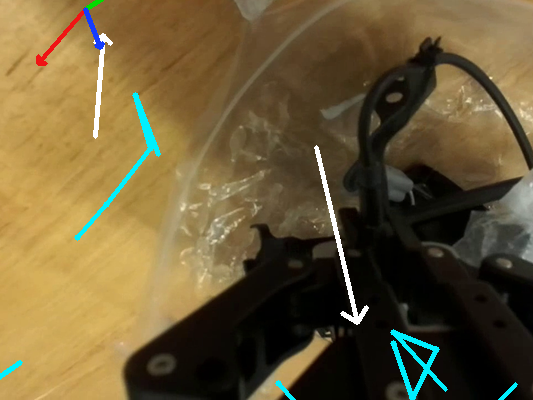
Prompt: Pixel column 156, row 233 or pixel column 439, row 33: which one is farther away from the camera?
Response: Pixel column 156, row 233.

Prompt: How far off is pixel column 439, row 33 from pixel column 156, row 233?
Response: ~0.159m.

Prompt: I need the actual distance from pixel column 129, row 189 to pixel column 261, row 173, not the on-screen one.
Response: ~0.060m.

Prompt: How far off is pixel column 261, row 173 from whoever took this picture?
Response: ~0.192m.

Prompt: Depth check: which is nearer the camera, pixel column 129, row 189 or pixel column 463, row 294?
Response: Pixel column 463, row 294.

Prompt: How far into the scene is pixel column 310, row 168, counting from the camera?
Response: ~0.193m.

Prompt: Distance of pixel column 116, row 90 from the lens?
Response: ~0.168m.

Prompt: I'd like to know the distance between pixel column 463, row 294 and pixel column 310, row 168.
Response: ~0.108m.

